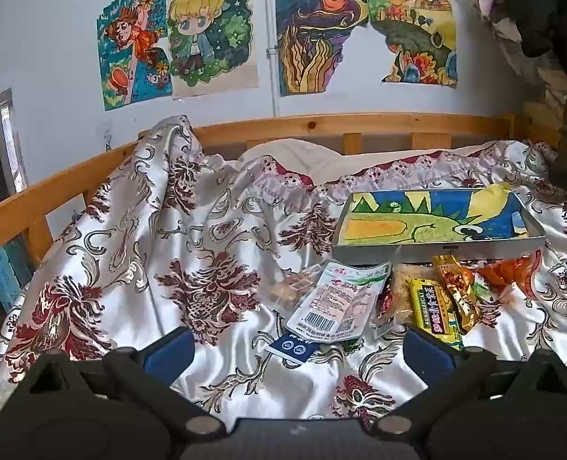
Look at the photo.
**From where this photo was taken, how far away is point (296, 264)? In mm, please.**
about 532 millimetres

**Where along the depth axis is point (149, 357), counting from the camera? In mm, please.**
about 94 millimetres

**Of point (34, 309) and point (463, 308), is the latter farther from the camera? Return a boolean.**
true

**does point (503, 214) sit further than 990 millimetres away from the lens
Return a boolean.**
false

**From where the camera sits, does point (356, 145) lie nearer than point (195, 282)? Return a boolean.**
false

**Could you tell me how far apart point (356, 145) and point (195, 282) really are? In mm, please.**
about 591 millimetres

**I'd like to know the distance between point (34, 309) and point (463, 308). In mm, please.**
about 508 millimetres

